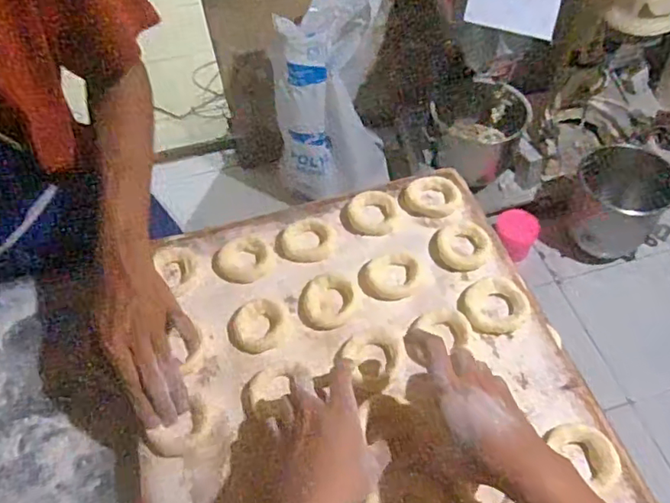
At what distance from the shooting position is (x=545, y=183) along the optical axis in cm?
177.0

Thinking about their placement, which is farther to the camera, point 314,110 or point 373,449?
point 314,110

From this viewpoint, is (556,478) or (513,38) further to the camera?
(513,38)

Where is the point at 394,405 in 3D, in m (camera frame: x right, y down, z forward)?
(0.056, 0.144, 0.520)

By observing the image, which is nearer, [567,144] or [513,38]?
[513,38]

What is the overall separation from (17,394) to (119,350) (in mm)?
169

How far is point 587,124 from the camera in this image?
1.74 m

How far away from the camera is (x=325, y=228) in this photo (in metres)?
0.65

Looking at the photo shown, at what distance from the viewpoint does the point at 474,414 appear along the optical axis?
42.9cm

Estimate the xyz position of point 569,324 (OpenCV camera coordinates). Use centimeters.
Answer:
(78.3, 24.4, 185.8)

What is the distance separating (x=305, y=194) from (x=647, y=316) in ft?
3.75

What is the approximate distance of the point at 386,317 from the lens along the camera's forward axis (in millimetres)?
583

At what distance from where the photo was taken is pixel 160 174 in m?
2.06

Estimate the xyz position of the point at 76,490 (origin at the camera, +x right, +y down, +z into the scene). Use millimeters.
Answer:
(-250, 231, 537)

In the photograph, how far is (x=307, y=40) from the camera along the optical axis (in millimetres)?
1429

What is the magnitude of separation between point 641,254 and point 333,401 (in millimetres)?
1525

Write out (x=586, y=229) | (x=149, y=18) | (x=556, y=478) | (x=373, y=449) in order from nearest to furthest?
(x=556, y=478), (x=373, y=449), (x=149, y=18), (x=586, y=229)

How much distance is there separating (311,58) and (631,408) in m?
1.36

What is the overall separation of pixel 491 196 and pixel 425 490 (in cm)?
152.3

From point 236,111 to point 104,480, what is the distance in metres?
1.53

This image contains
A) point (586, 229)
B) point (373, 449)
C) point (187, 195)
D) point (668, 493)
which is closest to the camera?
point (373, 449)

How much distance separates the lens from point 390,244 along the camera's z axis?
63.3cm

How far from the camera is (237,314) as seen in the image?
59.5 centimetres
